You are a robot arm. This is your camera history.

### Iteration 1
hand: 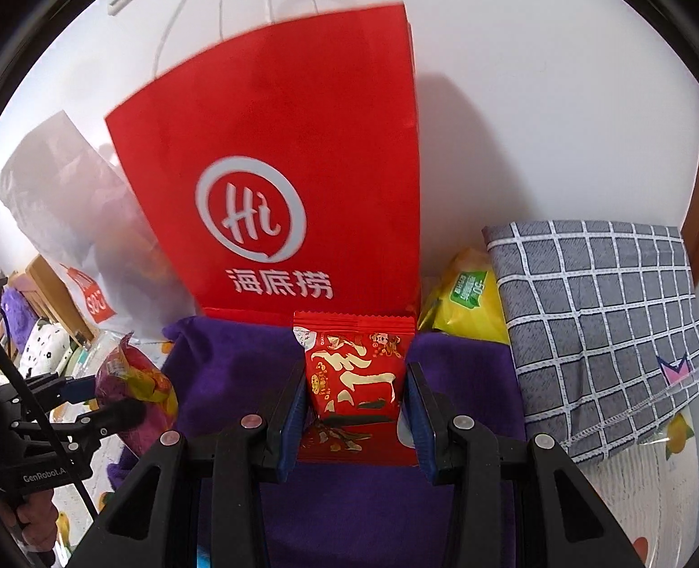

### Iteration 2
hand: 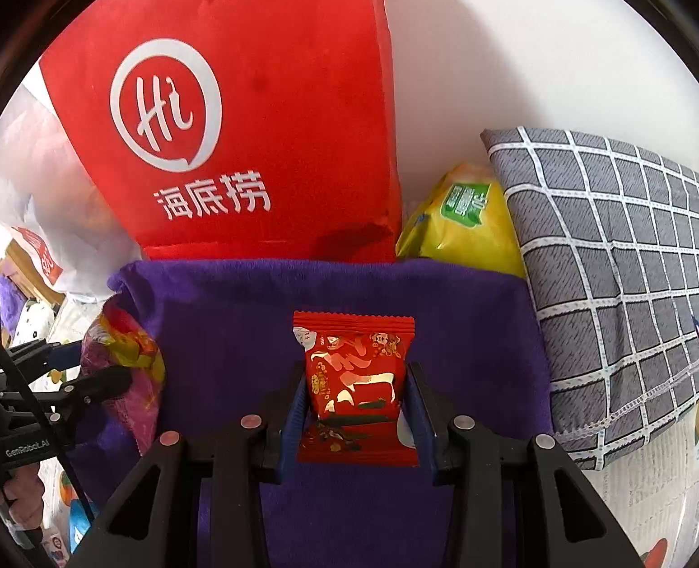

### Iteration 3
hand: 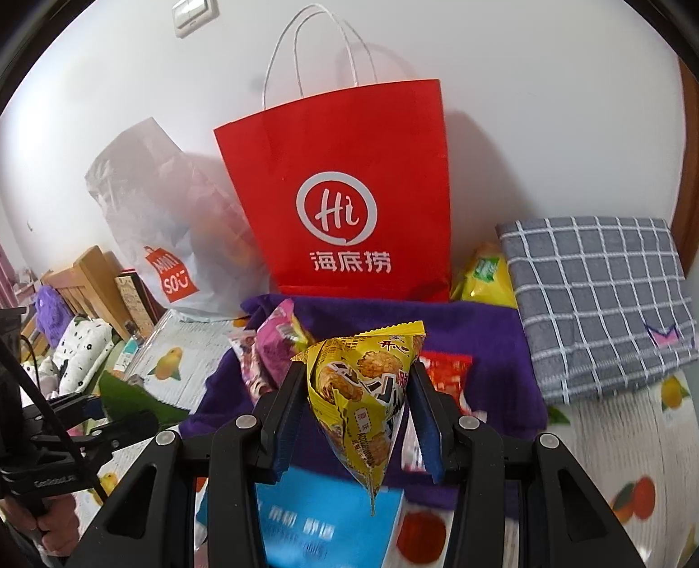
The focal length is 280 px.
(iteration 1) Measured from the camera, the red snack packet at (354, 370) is ten centimetres away.

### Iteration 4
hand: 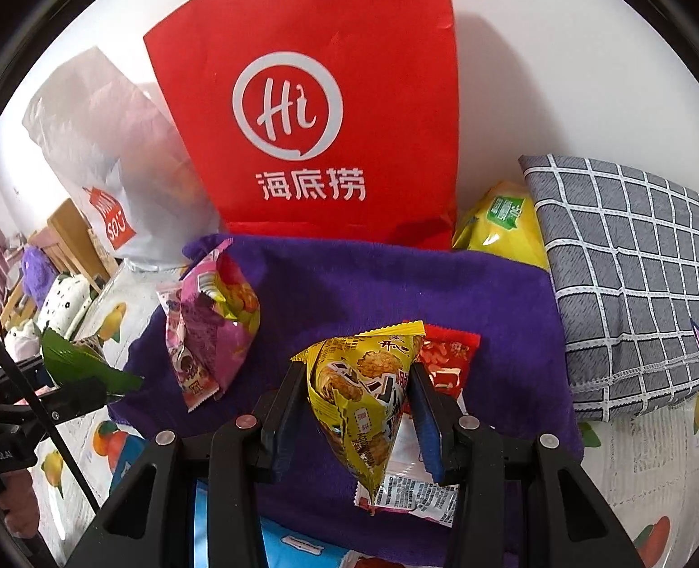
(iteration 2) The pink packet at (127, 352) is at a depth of twelve centimetres.
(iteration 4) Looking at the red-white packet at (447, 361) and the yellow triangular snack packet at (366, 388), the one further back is the red-white packet.
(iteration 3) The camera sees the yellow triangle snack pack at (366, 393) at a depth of nine centimetres.
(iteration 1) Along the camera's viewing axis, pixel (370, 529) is fourteen centimetres out.
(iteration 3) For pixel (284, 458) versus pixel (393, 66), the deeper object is pixel (393, 66).
